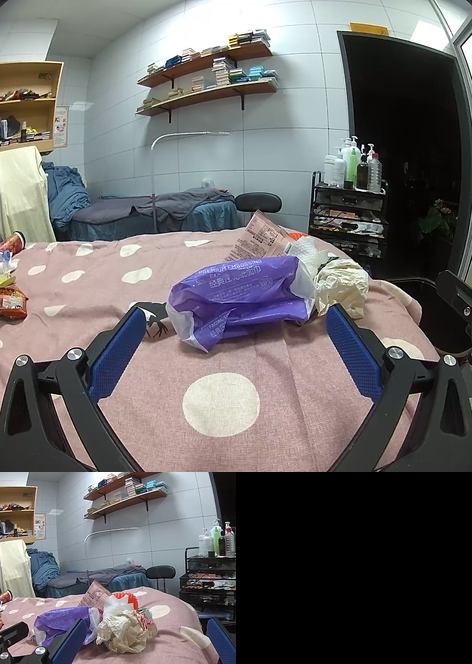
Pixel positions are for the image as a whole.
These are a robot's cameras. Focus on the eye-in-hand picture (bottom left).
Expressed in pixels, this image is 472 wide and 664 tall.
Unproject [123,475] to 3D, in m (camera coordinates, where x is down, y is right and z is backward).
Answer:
(-1.080, 0.012, -1.507)

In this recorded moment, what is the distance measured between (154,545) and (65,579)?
1.189 metres

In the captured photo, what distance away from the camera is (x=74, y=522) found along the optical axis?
8.586ft

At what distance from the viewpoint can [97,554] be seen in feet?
7.330

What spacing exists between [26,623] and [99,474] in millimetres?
2313

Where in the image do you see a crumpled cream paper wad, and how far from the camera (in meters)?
(124,634), 0.228 meters

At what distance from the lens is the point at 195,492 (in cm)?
117.0

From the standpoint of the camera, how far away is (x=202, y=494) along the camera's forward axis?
113.2cm

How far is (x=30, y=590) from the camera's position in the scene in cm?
158.2

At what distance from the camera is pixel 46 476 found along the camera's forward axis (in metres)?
2.740

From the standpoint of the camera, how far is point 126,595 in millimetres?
350

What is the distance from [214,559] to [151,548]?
0.880 meters

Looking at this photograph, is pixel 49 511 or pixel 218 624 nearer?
pixel 218 624

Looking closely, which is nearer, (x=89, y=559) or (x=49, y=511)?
(x=89, y=559)

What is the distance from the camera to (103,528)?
2096mm

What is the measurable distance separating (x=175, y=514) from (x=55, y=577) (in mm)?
1819

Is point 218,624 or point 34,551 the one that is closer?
point 218,624

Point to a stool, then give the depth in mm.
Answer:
[161, 572], 1428 mm

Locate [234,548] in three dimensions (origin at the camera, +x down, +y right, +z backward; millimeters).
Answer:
(-130, 686, -688)
